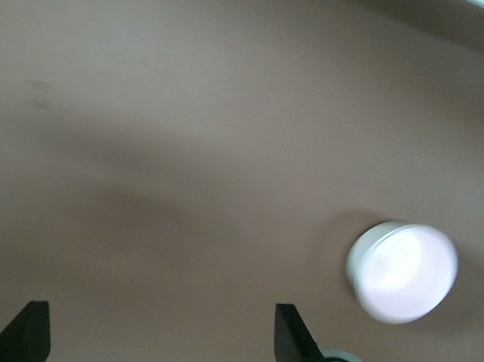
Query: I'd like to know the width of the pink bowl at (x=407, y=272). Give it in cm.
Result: 14.7 cm
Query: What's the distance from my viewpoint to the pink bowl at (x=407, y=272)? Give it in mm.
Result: 493 mm
